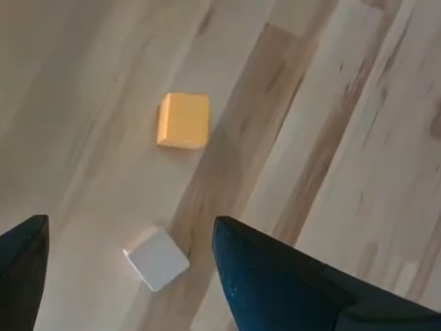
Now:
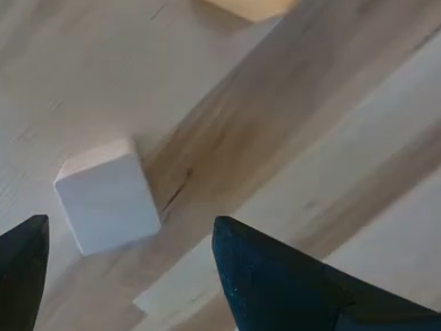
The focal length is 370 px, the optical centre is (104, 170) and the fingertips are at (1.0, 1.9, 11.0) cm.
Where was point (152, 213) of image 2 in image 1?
[182, 256]
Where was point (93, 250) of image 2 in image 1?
[159, 288]
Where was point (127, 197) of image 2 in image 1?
[165, 252]
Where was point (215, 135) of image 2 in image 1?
[198, 209]
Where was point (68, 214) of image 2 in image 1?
[139, 270]
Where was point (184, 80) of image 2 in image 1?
[171, 186]
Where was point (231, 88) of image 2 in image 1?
[196, 184]
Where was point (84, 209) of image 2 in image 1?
[146, 265]
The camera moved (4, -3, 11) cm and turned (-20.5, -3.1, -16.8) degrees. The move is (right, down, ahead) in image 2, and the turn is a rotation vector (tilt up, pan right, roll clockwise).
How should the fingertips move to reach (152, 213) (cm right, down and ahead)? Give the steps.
In image 1: (182, 256)
Lens distortion: small
With the camera's turn undone = (182, 256) rotated by (20.5, 3.1, 16.8) degrees = (192, 145)
Shift in y = 145 − 213 = -68 px
Pixels from centre = 145 − 170 = -25 px
Depth = (focal length × move down − pixels from centre × move ahead) ÷ shift = (370 × (-3) − (-25) × 11) ÷ (-68) = (-1110 − (-275)) ÷ (-68) = -835 ÷ (-68) = 12.3 cm
Right of the camera = (x − centre x) × depth ÷ focal length = (152 − 104) × 12.3 ÷ 370 = 1.6 cm
Down from the camera = (y − centre y) × depth ÷ focal length = (213 − 170) × 12.3 ÷ 370 = 1.4 cm
Offset = (right, down, depth) − fingertips = (1.6, 1.4, 12.3) − (1.0, 1.9, 11.0) = (0.6, -0.5, 1.3) cm
Between the fingers? maybe
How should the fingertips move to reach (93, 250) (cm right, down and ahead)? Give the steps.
In image 1: (159, 288)
Lens distortion: small
With the camera's turn undone = (159, 288) rotated by (20.5, 3.1, 16.8) degrees = (160, 167)
Shift in y = 167 − 250 = -83 px
Pixels from centre = 167 − 170 = -3 px
Depth = (focal length × move down − pixels from centre × move ahead) ÷ shift = (370 × (-3) − (-3) × 11) ÷ (-83) = (-1110 − (-33)) ÷ (-83) = -1077 ÷ (-83) = 13.0 cm
Right of the camera = (x − centre x) × depth ÷ focal length = (93 − 104) × 13.0 ÷ 370 = -0.4 cm
Down from the camera = (y − centre y) × depth ÷ focal length = (250 − 170) × 13.0 ÷ 370 = 2.8 cm
Offset = (right, down, depth) − fingertips = (-0.4, 2.8, 13.0) − (1.0, 1.9, 11.0) = (-1.4, 0.9, 2.0) cm
Between the fingers? no
